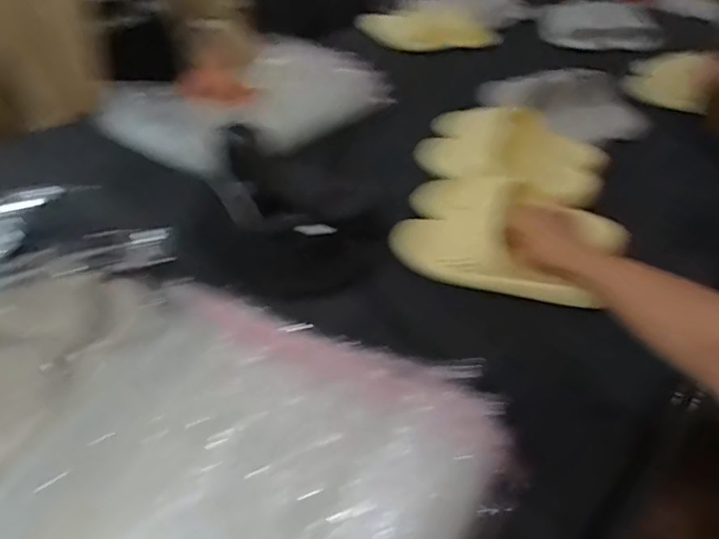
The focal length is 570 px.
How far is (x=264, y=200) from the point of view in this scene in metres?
0.723

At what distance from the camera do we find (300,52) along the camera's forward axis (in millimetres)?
1032

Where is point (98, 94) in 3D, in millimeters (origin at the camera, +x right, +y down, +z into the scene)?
(-491, -331, 1101)

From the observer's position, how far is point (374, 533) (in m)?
0.399

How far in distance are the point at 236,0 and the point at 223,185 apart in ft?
2.421

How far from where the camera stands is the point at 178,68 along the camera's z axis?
1178 millimetres

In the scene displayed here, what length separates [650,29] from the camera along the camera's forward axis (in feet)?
4.349

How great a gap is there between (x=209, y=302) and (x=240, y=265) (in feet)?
0.446

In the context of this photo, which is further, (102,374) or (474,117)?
(474,117)

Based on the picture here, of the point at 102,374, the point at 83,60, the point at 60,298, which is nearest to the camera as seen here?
the point at 102,374

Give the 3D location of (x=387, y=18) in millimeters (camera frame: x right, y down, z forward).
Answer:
(78, -683, 1541)

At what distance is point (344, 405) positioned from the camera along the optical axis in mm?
472

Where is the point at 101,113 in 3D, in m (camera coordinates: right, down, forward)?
(-0.432, -0.262, 0.980)

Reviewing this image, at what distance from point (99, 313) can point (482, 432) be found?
15.90 inches

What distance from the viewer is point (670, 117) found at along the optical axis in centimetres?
99.4

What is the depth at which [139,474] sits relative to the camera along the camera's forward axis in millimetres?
444

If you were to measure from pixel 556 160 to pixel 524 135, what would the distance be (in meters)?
0.063

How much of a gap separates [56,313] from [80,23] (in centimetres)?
72.1

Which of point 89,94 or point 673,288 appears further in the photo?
point 89,94

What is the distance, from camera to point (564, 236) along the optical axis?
0.598m

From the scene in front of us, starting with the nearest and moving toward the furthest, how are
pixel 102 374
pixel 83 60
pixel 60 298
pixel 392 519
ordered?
pixel 392 519, pixel 102 374, pixel 60 298, pixel 83 60

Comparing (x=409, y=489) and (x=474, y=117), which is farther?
(x=474, y=117)

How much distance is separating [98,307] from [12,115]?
0.793 m
